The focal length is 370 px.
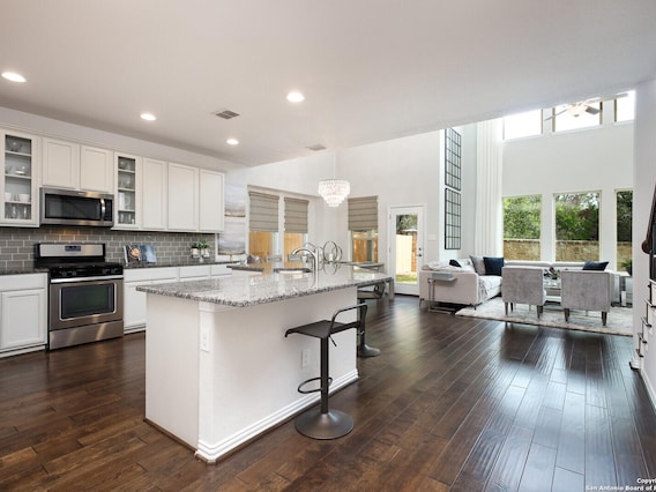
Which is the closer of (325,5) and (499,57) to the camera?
(325,5)

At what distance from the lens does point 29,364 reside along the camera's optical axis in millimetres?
3398

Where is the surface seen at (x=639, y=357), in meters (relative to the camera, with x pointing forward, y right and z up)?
(3.38, 2.79, -1.00)

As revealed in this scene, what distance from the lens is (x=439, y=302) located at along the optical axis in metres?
6.55

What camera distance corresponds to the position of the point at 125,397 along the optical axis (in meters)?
2.69

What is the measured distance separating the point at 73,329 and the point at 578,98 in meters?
5.75

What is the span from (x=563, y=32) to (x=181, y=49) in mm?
2640

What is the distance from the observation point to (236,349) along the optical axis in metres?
2.11

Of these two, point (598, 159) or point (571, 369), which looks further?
point (598, 159)

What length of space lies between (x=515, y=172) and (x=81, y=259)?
875 cm

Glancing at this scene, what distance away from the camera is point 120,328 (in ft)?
14.3

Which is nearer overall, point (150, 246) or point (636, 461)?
point (636, 461)

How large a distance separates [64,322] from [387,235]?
6.25m

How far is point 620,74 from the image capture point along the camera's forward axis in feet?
10.3

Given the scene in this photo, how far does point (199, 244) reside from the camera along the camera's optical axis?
18.8ft

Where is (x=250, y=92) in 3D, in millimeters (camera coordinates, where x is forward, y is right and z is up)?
(3427, -739, 1444)

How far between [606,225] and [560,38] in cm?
666

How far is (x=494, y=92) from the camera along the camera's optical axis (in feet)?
11.4

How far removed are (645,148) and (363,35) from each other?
107 inches

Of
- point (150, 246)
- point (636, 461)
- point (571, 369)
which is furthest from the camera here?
point (150, 246)

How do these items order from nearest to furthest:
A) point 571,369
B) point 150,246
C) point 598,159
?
point 571,369 → point 150,246 → point 598,159

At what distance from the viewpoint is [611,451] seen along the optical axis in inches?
83.1

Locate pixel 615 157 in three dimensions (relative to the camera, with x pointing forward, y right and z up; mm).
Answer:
(7613, 5813, 1792)
